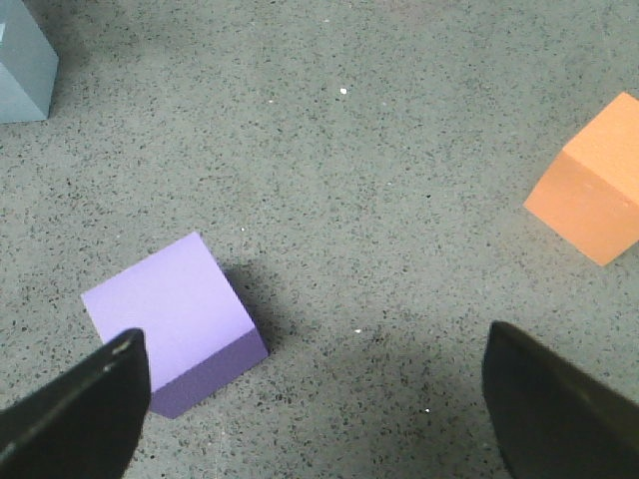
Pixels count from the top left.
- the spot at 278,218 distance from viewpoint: 0.316 metres
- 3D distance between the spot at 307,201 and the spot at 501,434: 0.228 metres
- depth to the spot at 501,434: 0.108 metres
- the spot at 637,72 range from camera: 0.368 metres
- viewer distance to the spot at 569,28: 0.389 metres
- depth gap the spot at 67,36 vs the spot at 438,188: 0.066 metres
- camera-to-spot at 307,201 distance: 0.322 metres
